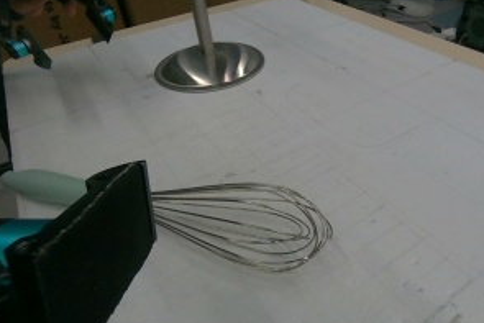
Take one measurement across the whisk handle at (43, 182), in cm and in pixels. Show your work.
Actual span ≈ 2.5 cm
Edge pixels: (40, 201), (46, 170)
Span in pixels = √((46 - 40)² + (201 - 170)²) = 32 px
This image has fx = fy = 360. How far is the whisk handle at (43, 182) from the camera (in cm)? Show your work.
Distance = focal length × actual span / span in pixels = 360 × 2.5 / 32 = 28.1 cm
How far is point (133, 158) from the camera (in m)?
0.338
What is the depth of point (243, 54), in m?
0.491
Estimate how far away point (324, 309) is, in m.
0.214
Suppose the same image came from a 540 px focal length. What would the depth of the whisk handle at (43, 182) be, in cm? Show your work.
Distance = focal length × actual span / span in pixels = 540 × 2.5 / 32 = 42.2 cm
